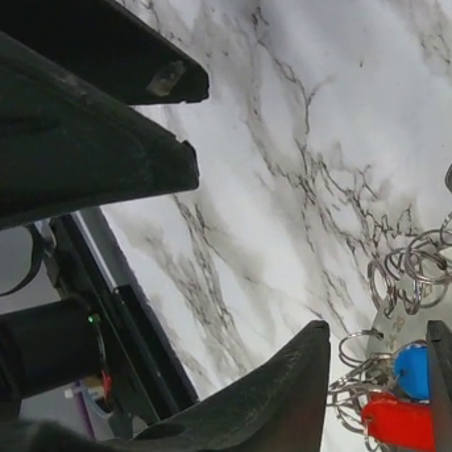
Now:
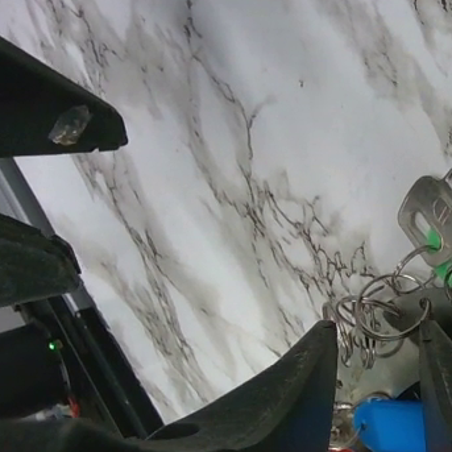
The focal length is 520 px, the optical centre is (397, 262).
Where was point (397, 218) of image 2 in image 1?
[444, 180]
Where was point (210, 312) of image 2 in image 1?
[253, 280]
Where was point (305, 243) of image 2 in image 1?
[353, 208]
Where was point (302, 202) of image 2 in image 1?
[354, 171]
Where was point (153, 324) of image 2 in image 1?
[194, 295]
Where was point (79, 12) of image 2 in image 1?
[149, 4]
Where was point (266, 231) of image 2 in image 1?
[317, 199]
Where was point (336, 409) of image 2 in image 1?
[377, 359]
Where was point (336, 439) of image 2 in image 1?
[376, 385]
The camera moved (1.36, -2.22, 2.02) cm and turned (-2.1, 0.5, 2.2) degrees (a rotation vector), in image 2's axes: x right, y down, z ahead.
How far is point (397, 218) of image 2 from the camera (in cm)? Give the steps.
Same point in image 1: (444, 180)
Lens distortion: small
With the camera's turn undone = (444, 180) rotated by (2.1, -0.5, -2.2) degrees = (436, 159)
Parallax in y = 159 - 218 = -59 px
Pixels from centre = 159 - 262 = -103 px
Depth = (focal length * move down - pixels from centre * move ahead) / parallax = (520 * (-2.22) - (-103) * 2.02) / (-59) = (-1154.4 - (-208.06)) / (-59) = -946.34 / (-59) = 16.0 cm
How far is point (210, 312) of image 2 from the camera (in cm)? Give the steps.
Same point in image 1: (253, 280)
Lens distortion: small
With the camera's turn undone = (253, 280) rotated by (2.1, -0.5, -2.2) degrees = (249, 267)
Parallax in y = 267 - 312 = -45 px
Pixels from centre = 267 - 262 = 5 px
Depth = (focal length * move down - pixels from centre * move ahead) / parallax = (520 * (-2.22) - 5 * 2.02) / (-45) = (-1154.4 - 10.1) / (-45) = -1164.5 / (-45) = 25.9 cm
